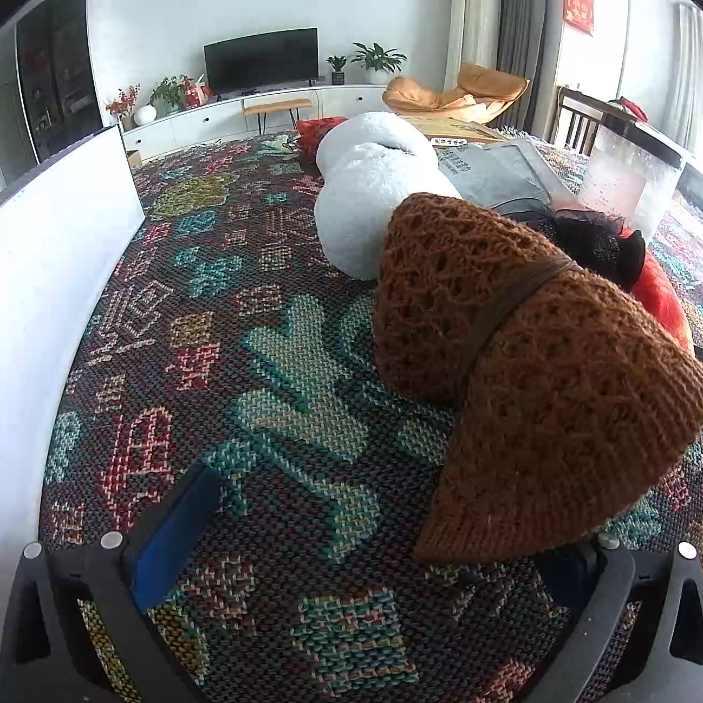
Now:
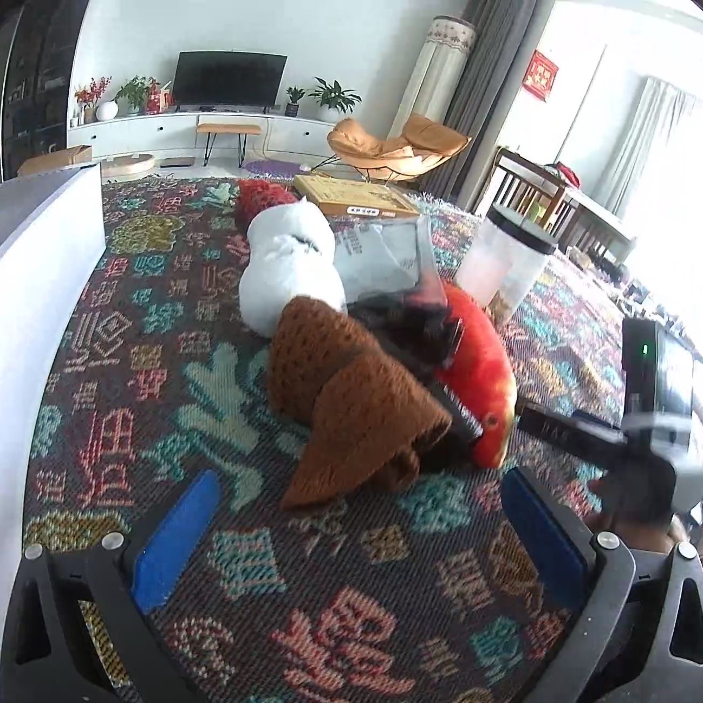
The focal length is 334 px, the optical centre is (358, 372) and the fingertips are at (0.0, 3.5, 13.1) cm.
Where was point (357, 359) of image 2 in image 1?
[559, 279]
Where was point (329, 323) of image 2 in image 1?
[483, 223]
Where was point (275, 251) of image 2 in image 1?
[359, 158]
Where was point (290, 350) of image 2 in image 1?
[415, 279]
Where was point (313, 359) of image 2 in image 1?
[465, 289]
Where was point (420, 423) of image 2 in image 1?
[702, 395]
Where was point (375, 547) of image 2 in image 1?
[551, 594]
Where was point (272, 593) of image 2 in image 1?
[395, 687]
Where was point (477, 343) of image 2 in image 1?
[647, 271]
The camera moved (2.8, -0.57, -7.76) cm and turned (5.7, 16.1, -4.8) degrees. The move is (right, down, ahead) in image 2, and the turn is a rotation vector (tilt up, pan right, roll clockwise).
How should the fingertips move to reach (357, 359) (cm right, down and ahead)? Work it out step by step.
In image 1: (559, 279)
Lens distortion: too large to triangulate
Estimated depth ≈ 15.6 cm
Right of the camera = (x − centre x) × depth / focal length = (357 − 358) × 15.6 / 334 = 0.0 cm
Down from the camera = (y − centre y) × depth / focal length = (359 − 372) × 15.6 / 334 = -0.6 cm
Offset = (right, down, depth) − fingertips = (0.0, -0.6, 15.6) − (0.0, 3.5, 13.1) = (0.0, -4.1, 2.5) cm
If I closed now, would that point be between the fingertips? no
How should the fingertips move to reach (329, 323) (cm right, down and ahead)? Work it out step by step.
In image 1: (483, 223)
Lens distortion: too large to triangulate
Estimated depth ≈ 16.9 cm
Right of the camera = (x − centre x) × depth / focal length = (329 − 358) × 16.9 / 334 = -1.5 cm
Down from the camera = (y − centre y) × depth / focal length = (323 − 372) × 16.9 / 334 = -2.5 cm
Offset = (right, down, depth) − fingertips = (-1.5, -2.5, 16.9) − (0.0, 3.5, 13.1) = (-1.5, -6.0, 3.8) cm
If I closed now, would that point be between the fingertips? no
